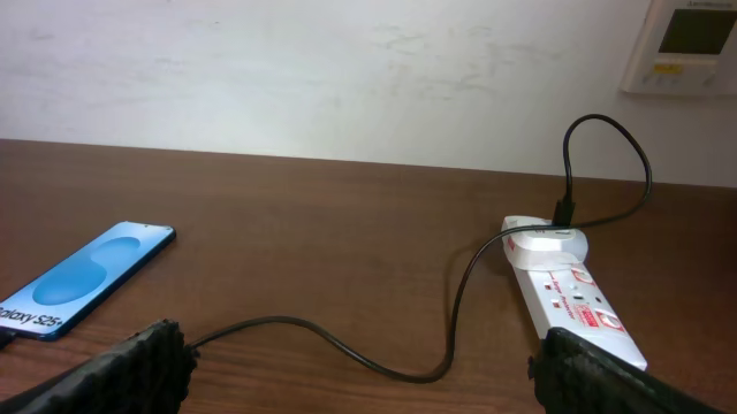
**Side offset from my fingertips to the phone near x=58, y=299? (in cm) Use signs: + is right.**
-26.5

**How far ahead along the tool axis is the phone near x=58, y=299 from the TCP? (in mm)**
181

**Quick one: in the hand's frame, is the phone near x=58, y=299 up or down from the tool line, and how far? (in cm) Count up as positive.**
-13.4

